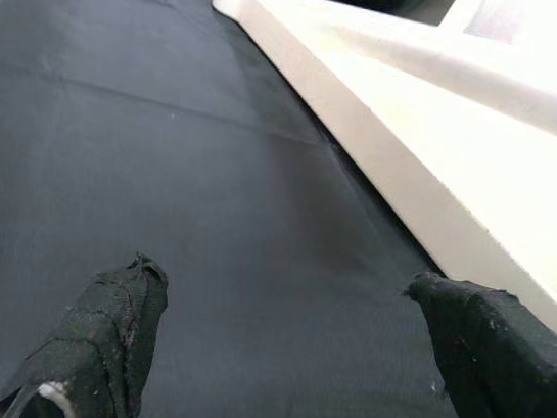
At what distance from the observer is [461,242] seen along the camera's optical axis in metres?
0.231

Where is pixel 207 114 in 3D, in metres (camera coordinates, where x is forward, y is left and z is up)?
(0.283, 0.049, 0.064)

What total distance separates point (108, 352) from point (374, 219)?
21.6cm

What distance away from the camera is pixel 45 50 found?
26.3 centimetres

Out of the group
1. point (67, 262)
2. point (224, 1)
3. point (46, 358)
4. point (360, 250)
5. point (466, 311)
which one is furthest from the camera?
point (224, 1)

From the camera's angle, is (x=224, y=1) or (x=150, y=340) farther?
(x=224, y=1)

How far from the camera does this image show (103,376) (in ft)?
0.213

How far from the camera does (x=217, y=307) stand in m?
0.164

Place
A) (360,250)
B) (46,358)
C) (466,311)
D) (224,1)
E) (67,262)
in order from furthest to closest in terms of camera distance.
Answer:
(224,1) → (360,250) → (67,262) → (466,311) → (46,358)

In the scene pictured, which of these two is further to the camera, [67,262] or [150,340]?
[67,262]

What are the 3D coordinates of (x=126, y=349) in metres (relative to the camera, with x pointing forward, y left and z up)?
(0.072, 0.027, -0.025)

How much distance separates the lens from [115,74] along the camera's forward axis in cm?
27.6

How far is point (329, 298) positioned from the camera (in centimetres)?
19.2

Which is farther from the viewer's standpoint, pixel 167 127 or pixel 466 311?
pixel 167 127

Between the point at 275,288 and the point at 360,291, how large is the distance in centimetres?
4.7

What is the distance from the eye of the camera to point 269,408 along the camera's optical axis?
13.9 cm

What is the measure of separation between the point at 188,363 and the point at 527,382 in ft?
0.350

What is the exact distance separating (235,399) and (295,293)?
0.060 meters

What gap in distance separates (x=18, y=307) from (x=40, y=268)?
0.017 m

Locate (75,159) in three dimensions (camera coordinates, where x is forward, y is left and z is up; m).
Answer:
(0.196, 0.098, 0.024)

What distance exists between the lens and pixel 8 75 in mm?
228

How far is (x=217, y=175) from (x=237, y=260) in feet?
0.211

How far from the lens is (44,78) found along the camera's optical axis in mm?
239
